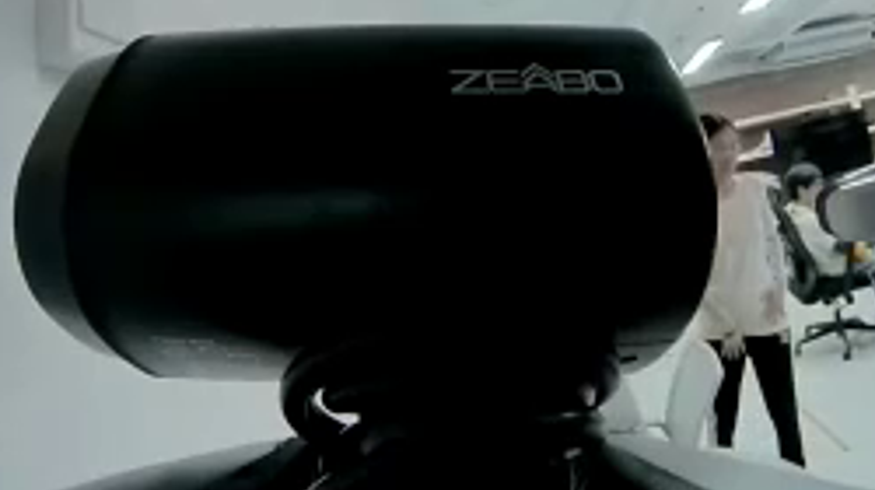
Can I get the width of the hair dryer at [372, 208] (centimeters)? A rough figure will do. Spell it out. six centimetres
